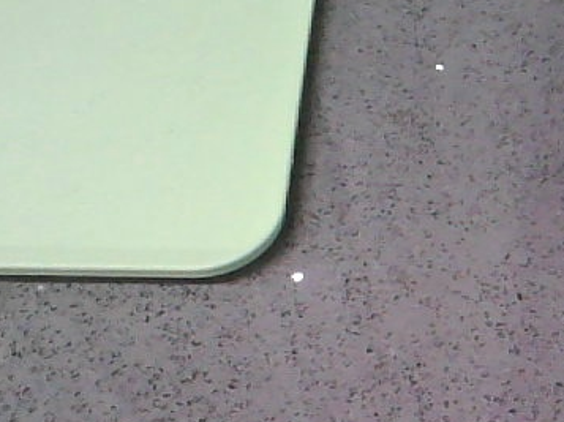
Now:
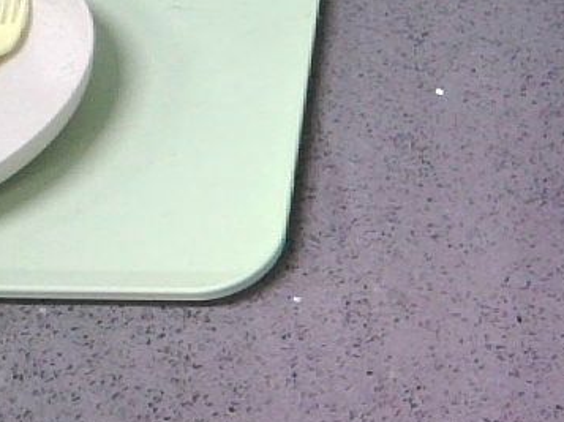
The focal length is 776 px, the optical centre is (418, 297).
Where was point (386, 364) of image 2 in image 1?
[386, 341]
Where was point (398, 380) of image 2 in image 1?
[398, 357]
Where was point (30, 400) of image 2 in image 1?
[29, 377]
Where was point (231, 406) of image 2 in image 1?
[231, 384]
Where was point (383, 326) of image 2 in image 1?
[383, 303]
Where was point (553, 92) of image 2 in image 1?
[554, 68]
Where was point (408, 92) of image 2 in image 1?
[408, 68]
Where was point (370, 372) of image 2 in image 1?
[370, 349]
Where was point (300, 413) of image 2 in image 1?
[300, 390]
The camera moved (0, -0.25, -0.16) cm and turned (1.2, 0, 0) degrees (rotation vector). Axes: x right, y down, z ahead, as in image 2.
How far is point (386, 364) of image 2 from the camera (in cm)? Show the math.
Same point in image 1: (386, 341)
Lens distortion: small
Corrected for the turn = (386, 341) rotated by (-1.2, 0, 0) degrees = (386, 357)
Shift in y = 357 − 364 = -7 px, too small to triangulate
Estimated depth ≈ 31.4 cm
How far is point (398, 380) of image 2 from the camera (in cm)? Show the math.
Same point in image 1: (398, 357)
Lens distortion: small
Corrected for the turn = (398, 357) rotated by (-1.2, 0, 0) degrees = (398, 373)
Shift in y = 373 − 380 = -7 px, too small to triangulate
Estimated depth ≈ 31.0 cm
